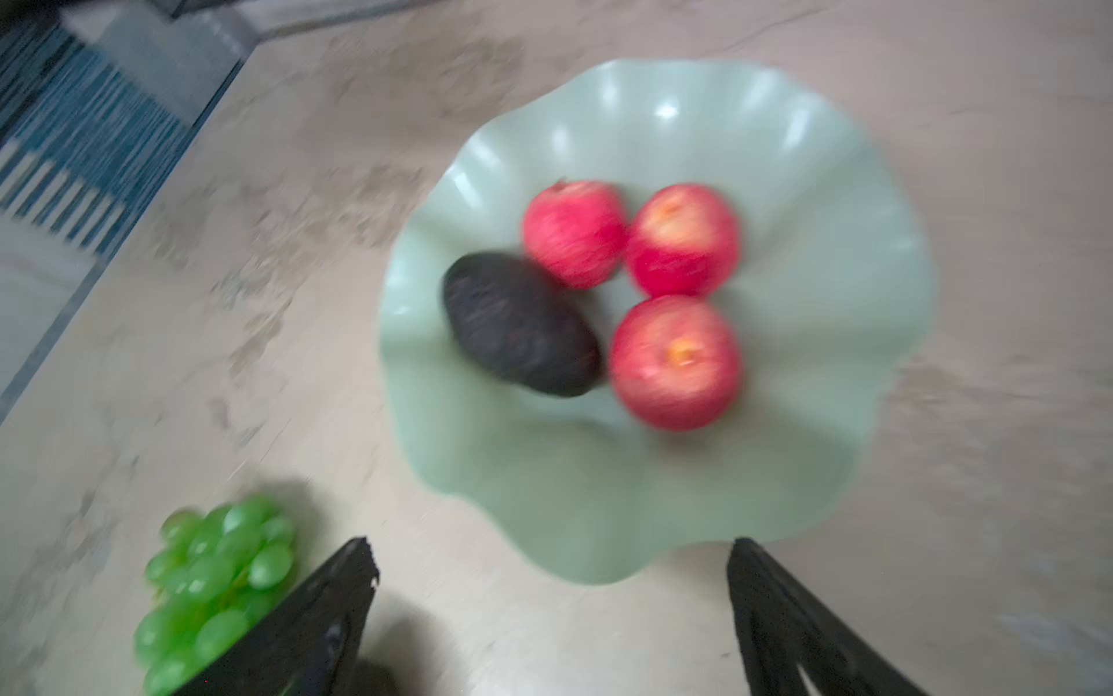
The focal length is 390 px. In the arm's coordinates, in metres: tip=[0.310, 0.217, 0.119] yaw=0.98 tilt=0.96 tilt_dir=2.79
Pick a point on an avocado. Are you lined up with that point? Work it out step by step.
Avocado: at (519, 329)
Going straight down, the gripper lands at: (588, 561)
Error right in the picture ≈ -0.028 m
Error up in the picture ≈ 0.087 m
Picture right, in the arm's axes = (cos(yaw), sin(yaw)) = (cos(0.98), sin(0.98)) = (0.557, 0.830)
Picture up, in the arm's axes = (-sin(yaw), cos(yaw)) = (-0.830, 0.557)
Move = error right * picture right + error up * picture up = -0.028 * (0.557, 0.830) + 0.087 * (-0.830, 0.557) = (-0.088, 0.025) m
Goal = tip + move = (0.310, 0.217) + (-0.088, 0.025) = (0.222, 0.242) m
Distance to move = sqrt((-0.088)^2 + 0.025^2) = 0.091 m
Lined up (within 0.02 m)? 0.091 >= 0.02, so no
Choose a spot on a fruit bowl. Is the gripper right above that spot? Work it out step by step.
Fruit bowl: at (600, 491)
Going straight down, the gripper lands at: (588, 561)
Error right in the picture ≈ 0.001 m
Error up in the picture ≈ 0.024 m
Picture right, in the arm's axes = (cos(yaw), sin(yaw)) = (cos(0.98), sin(0.98)) = (0.557, 0.830)
Picture up, in the arm's axes = (-sin(yaw), cos(yaw)) = (-0.830, 0.557)
Move = error right * picture right + error up * picture up = 0.001 * (0.557, 0.830) + 0.024 * (-0.830, 0.557) = (-0.019, 0.014) m
Goal = tip + move = (0.310, 0.217) + (-0.019, 0.014) = (0.291, 0.231) m
Distance to move = sqrt((-0.019)^2 + 0.014^2) = 0.024 m
Lined up (within 0.02 m)? 0.024 >= 0.02, so no
